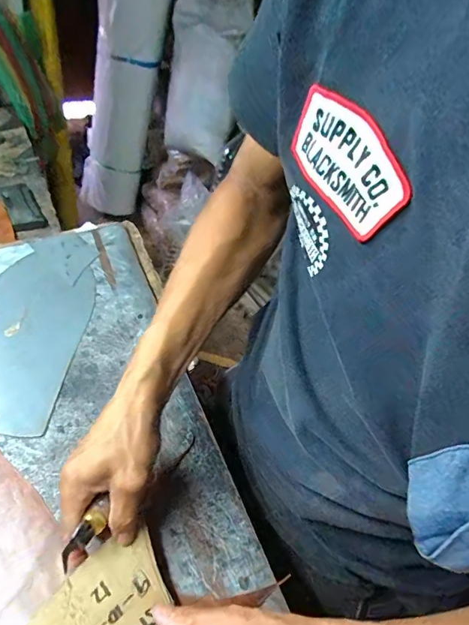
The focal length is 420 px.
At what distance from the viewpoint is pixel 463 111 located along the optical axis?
0.184 m

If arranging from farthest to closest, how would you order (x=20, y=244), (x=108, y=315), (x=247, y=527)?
(x=20, y=244), (x=108, y=315), (x=247, y=527)

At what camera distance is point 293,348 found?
1.047 feet

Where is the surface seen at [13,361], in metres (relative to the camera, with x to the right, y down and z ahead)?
(-0.264, 0.059, 0.467)

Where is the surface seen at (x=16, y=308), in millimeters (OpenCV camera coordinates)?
(-288, -3, 522)

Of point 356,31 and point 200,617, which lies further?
point 200,617

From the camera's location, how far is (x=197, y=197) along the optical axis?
6.346ft

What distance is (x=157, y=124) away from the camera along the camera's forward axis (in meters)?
2.365

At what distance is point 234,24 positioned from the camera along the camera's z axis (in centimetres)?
201.7

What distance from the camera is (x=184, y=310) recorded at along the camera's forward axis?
1.168ft

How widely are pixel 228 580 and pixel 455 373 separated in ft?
0.851

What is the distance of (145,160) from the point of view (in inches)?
93.63

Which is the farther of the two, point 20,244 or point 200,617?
point 20,244

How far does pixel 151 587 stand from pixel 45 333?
1.071 feet

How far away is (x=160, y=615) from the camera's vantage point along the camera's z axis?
0.279 m

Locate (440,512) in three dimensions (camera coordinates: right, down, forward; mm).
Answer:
(106, 106, 223)

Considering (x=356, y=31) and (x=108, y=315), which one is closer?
(x=356, y=31)

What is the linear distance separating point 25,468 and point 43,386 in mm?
102

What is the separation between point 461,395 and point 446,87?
0.134 metres

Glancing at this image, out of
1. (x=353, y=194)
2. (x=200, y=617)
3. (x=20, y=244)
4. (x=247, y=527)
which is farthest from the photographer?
(x=20, y=244)

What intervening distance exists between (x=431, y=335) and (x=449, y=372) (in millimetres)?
20

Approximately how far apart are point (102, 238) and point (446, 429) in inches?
21.71

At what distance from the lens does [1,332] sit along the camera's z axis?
49.7cm
